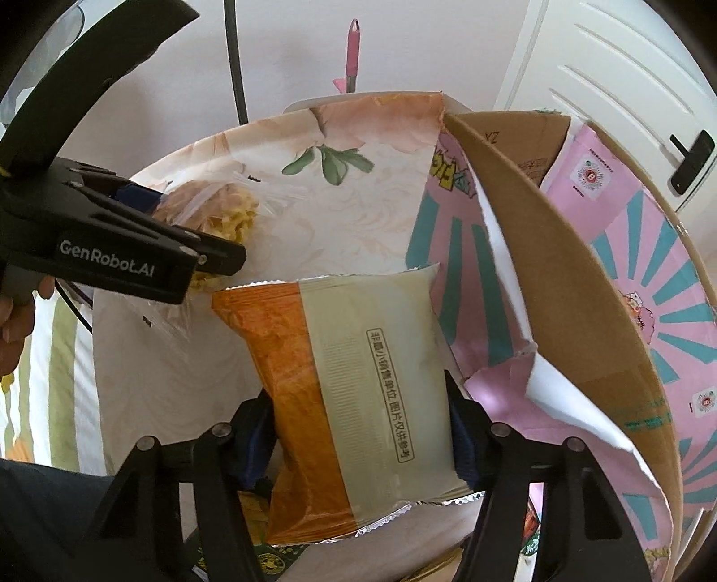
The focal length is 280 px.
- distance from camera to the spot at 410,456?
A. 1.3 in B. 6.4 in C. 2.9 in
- C
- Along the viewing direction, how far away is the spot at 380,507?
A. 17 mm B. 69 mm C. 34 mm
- B
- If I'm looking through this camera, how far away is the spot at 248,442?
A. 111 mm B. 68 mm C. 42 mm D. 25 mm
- B
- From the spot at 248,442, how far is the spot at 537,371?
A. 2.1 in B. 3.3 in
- B
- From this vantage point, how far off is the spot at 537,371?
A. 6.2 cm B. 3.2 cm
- A
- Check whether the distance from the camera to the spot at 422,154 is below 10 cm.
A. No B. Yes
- A
